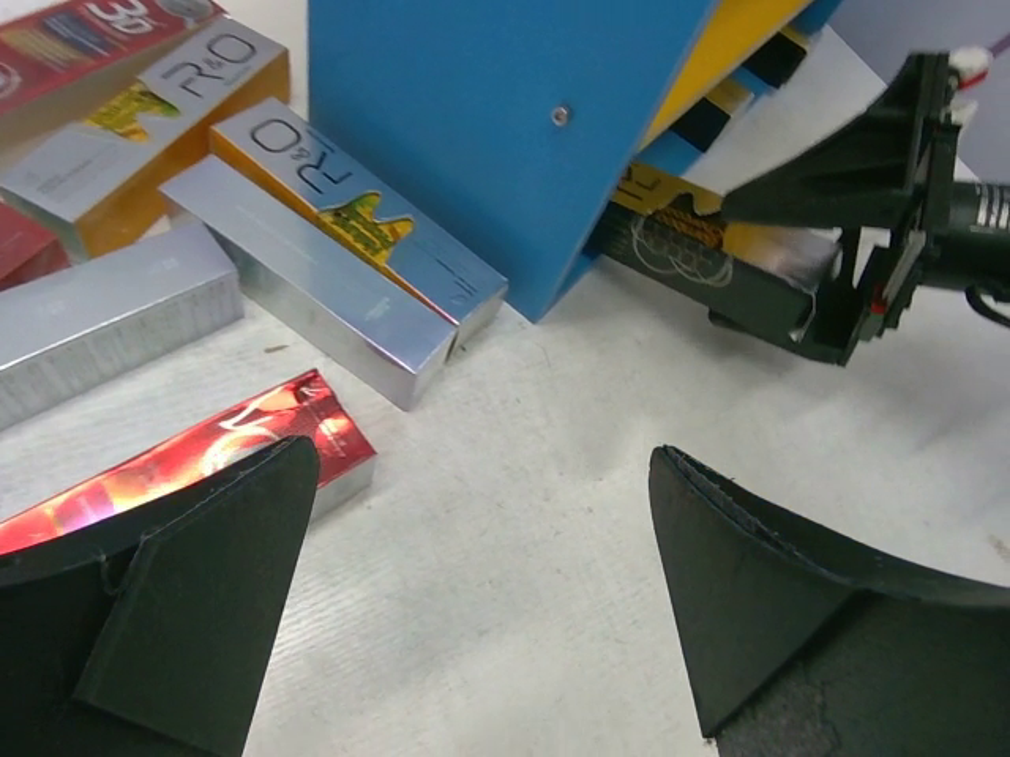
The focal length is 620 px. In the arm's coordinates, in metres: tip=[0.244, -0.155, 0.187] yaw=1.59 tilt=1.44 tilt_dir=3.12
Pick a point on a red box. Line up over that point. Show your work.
Red box: at (33, 253)
Spot straight below the gripper: (398, 604)
Gap right in the picture ≈ -0.188 m
Gap up in the picture ≈ 0.137 m
Picture right, in the arm's axes = (cos(yaw), sin(yaw)) = (cos(1.59), sin(1.59)) = (-0.019, 1.000)
Picture up, in the arm's axes = (-sin(yaw), cos(yaw)) = (-1.000, -0.019)
Move = gap right × picture right + gap up × picture up = -0.188 × (-0.019, 1.000) + 0.137 × (-1.000, -0.019) = (-0.133, -0.191) m
Goal = tip + move = (0.244, -0.155) + (-0.133, -0.191) = (0.111, -0.346) m
Length of the move = √((-0.133)² + (-0.191)²) = 0.233 m
Lined up already (within 0.02 m)? 0.233 ≥ 0.02, so no
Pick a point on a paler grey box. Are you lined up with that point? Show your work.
Paler grey box: at (387, 338)
Spot straight below the gripper: (398, 604)
Gap right in the picture ≈ -0.022 m
Gap up in the picture ≈ 0.117 m
Picture right, in the arm's axes = (cos(yaw), sin(yaw)) = (cos(1.59), sin(1.59)) = (-0.019, 1.000)
Picture up, in the arm's axes = (-sin(yaw), cos(yaw)) = (-1.000, -0.019)
Move = gap right × picture right + gap up × picture up = -0.022 × (-0.019, 1.000) + 0.117 × (-1.000, -0.019) = (-0.117, -0.024) m
Goal = tip + move = (0.244, -0.155) + (-0.117, -0.024) = (0.127, -0.179) m
Length of the move = √((-0.117)² + (-0.024)²) = 0.119 m
Lined up (within 0.02 m)? 0.119 ≥ 0.02, so no
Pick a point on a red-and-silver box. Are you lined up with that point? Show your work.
Red-and-silver box: at (295, 409)
Spot straight below the gripper: (398, 604)
Gap right in the picture ≈ -0.059 m
Gap up in the picture ≈ 0.074 m
Picture right, in the arm's axes = (cos(yaw), sin(yaw)) = (cos(1.59), sin(1.59)) = (-0.019, 1.000)
Picture up, in the arm's axes = (-sin(yaw), cos(yaw)) = (-1.000, -0.019)
Move = gap right × picture right + gap up × picture up = -0.059 × (-0.019, 1.000) + 0.074 × (-1.000, -0.019) = (-0.073, -0.060) m
Goal = tip + move = (0.244, -0.155) + (-0.073, -0.060) = (0.171, -0.215) m
Length of the move = √((-0.073)² + (-0.060)²) = 0.094 m
Lined up (within 0.02 m)? 0.094 ≥ 0.02, so no
